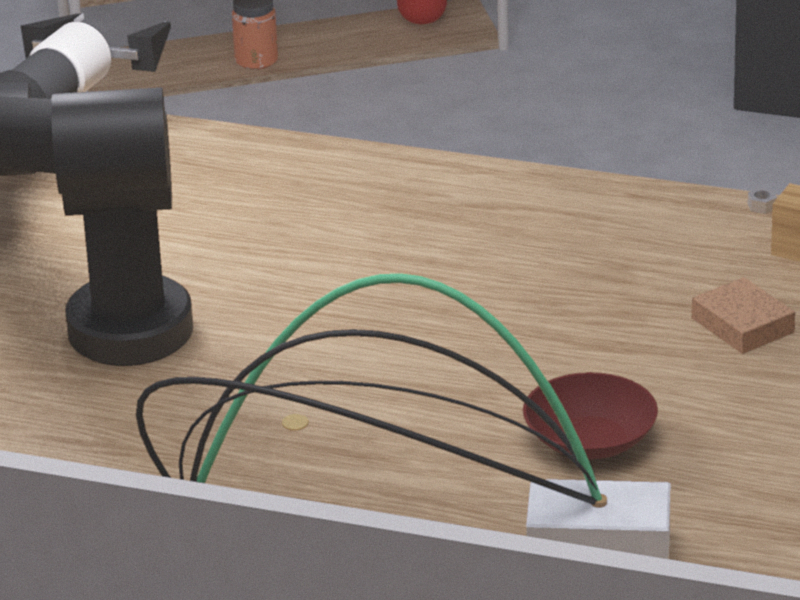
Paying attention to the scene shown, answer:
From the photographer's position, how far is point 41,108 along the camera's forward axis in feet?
10.072

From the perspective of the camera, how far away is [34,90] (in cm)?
328.7

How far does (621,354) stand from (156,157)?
47.7 centimetres

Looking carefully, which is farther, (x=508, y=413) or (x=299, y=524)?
(x=508, y=413)

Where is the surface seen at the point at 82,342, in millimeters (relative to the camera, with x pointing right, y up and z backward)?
(-293, -39, -3110)

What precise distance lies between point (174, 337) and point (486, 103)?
1895 millimetres

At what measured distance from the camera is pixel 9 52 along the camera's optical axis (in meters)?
5.131

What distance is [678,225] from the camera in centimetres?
328.8

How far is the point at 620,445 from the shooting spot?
2922 mm

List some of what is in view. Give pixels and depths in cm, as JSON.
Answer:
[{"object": "coin", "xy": [295, 422], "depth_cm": 301.9}, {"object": "bowl", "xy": [597, 412], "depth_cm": 301.0}]

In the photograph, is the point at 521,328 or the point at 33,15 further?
the point at 33,15

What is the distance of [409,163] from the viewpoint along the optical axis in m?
3.407

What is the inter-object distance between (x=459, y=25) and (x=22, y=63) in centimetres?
187.2

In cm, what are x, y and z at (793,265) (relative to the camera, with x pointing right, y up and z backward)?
(37.7, 3.3, -322.0)

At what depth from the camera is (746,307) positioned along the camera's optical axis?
311.5 cm

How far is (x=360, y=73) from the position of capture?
5.039 m

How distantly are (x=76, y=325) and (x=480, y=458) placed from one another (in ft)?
1.740

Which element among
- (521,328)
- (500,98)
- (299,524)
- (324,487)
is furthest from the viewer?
(500,98)
